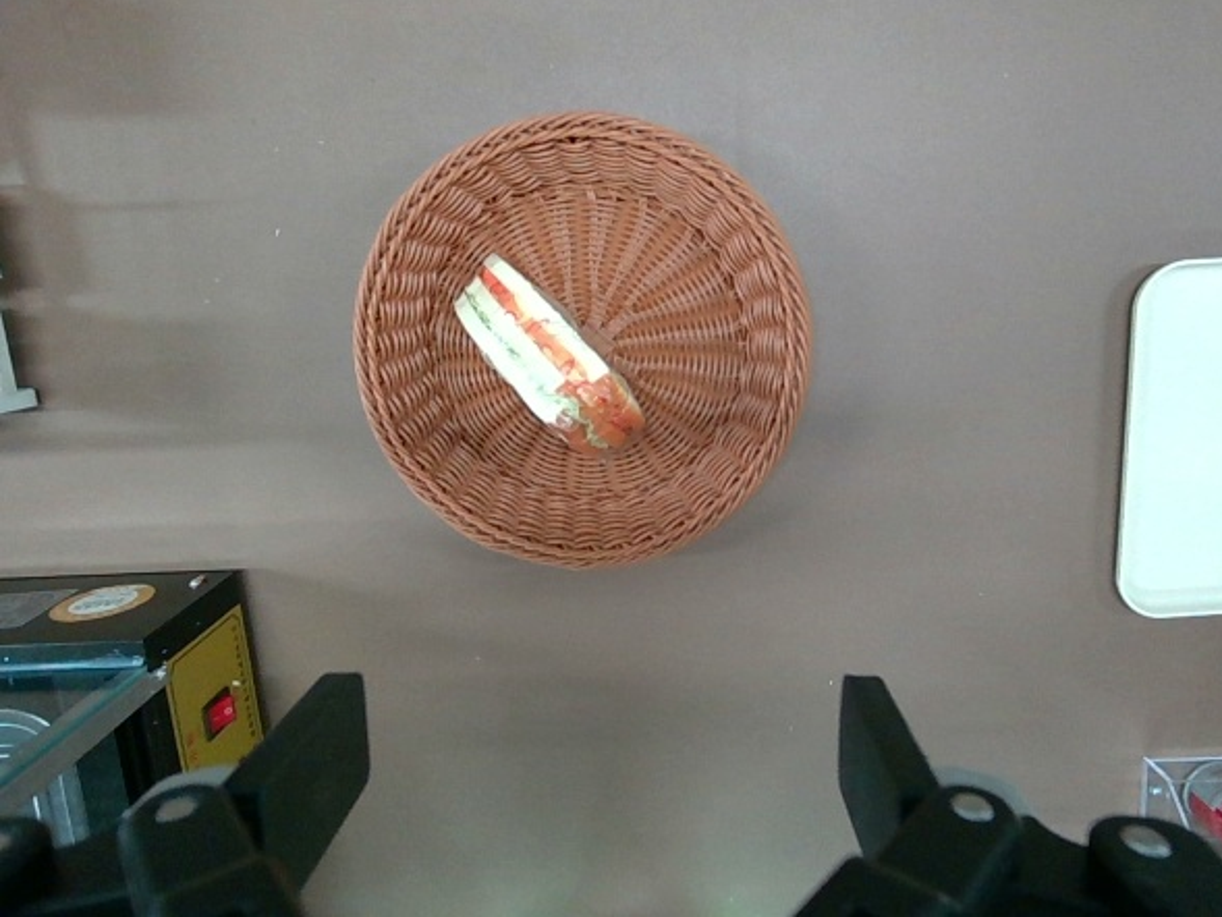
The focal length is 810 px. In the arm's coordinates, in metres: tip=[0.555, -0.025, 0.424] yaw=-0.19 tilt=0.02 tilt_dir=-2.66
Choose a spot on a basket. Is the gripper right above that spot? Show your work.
Basket: at (685, 235)
Where the gripper would land: (658, 399)
Offset right in the image ≈ 0.020 m
Offset up in the image ≈ 0.113 m
Image right, in the arm's axes = (cos(yaw), sin(yaw)) = (cos(-0.19), sin(-0.19)) = (0.982, -0.189)
Image up, in the arm's axes = (-sin(yaw), cos(yaw)) = (0.189, 0.982)
Move = offset right × image right + offset up × image up = 0.020 × (0.982, -0.189) + 0.113 × (0.189, 0.982) = (0.041, 0.107) m
Goal = tip + move = (0.555, -0.025) + (0.041, 0.107) = (0.596, 0.082) m
Length of the move = √(0.041² + 0.107²) = 0.115 m
Lined up (within 0.02 m)? 0.115 ≥ 0.02, so no
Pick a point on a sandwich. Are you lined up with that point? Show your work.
Sandwich: at (546, 357)
Where the gripper would land: (658, 399)
Offset right in the image ≈ -0.061 m
Offset up in the image ≈ 0.039 m
Image right, in the arm's axes = (cos(yaw), sin(yaw)) = (cos(-0.19), sin(-0.19)) = (0.982, -0.189)
Image up, in the arm's axes = (-sin(yaw), cos(yaw)) = (0.189, 0.982)
Move = offset right × image right + offset up × image up = -0.061 × (0.982, -0.189) + 0.039 × (0.189, 0.982) = (-0.053, 0.050) m
Goal = tip + move = (0.555, -0.025) + (-0.053, 0.050) = (0.502, 0.025) m
Length of the move = √((-0.053)² + 0.050²) = 0.073 m
Lined up (within 0.02 m)? 0.073 ≥ 0.02, so no
